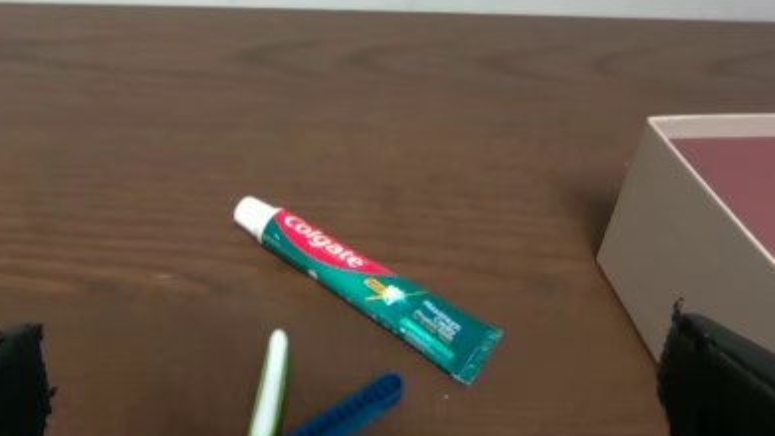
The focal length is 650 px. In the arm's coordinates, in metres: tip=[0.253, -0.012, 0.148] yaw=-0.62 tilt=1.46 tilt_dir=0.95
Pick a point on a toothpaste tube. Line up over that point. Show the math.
Toothpaste tube: pixel (367, 290)
Going straight down, the gripper lands: below the image
Offset right in the image ≈ 0.023 m
Offset up in the image ≈ 0.149 m
Image right, in the arm's axes = (cos(yaw), sin(yaw)) = (cos(-0.62), sin(-0.62)) = (0.814, -0.581)
Image up, in the arm's axes = (-sin(yaw), cos(yaw)) = (0.581, 0.814)
Move = offset right × image right + offset up × image up = 0.023 × (0.814, -0.581) + 0.149 × (0.581, 0.814) = (0.105, 0.108) m
New position = tip + move = (0.253, -0.012) + (0.105, 0.108) = (0.358, 0.096) m
Distance to move = √(0.105² + 0.108²) = 0.151 m
Lined up already (within 0.02 m)? 0.151 ≥ 0.02, so no
